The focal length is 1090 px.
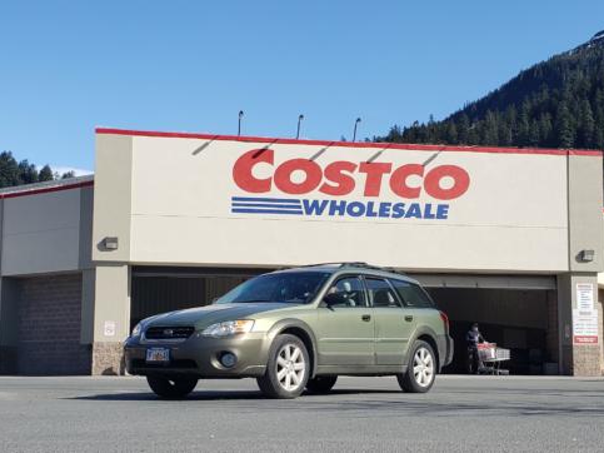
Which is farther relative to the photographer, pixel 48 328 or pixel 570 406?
pixel 48 328

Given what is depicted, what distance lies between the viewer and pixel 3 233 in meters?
32.7

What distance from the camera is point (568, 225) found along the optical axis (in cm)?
3170

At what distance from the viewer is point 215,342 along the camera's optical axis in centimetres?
1154

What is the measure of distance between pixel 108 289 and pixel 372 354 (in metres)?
17.2

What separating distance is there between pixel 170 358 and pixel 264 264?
18.4 meters

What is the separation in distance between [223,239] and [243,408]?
19726 mm

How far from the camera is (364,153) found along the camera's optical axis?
31341 millimetres

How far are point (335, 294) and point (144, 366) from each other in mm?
2423

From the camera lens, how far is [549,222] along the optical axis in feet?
104

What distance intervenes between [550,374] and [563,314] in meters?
2.06

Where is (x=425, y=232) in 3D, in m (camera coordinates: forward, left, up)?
(31.13, -3.54, -0.16)

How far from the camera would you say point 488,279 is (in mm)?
31889

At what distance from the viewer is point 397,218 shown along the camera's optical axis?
31.1 meters

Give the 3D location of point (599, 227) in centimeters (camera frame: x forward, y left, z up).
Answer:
(3176, -877, -2)

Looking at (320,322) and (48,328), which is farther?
(48,328)

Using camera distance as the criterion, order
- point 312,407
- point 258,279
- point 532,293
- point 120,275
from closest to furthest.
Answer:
point 312,407, point 258,279, point 120,275, point 532,293

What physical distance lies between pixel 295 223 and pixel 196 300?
10415 millimetres

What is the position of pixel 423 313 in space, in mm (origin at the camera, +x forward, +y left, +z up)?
(14098, -1570, -1127)

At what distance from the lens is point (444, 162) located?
104 feet

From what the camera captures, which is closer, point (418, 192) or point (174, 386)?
point (174, 386)

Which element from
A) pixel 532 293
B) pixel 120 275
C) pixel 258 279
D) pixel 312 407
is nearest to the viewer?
pixel 312 407

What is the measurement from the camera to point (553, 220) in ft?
104
